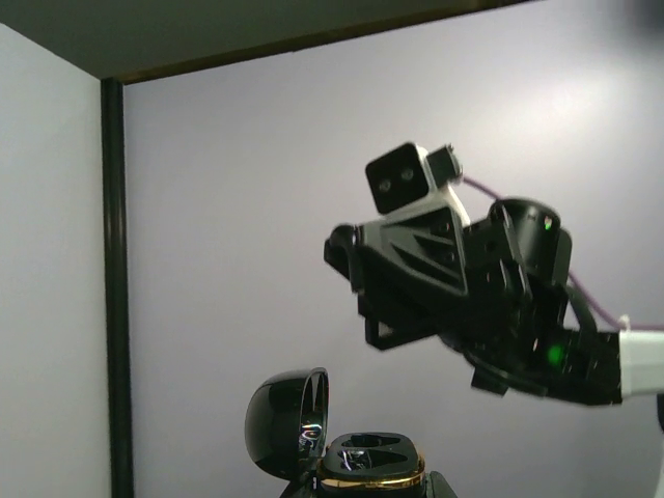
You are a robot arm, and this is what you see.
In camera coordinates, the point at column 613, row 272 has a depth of 65 cm.
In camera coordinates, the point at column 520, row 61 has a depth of 72 cm.
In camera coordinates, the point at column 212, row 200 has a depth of 87 cm.
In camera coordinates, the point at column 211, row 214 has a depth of 86 cm.
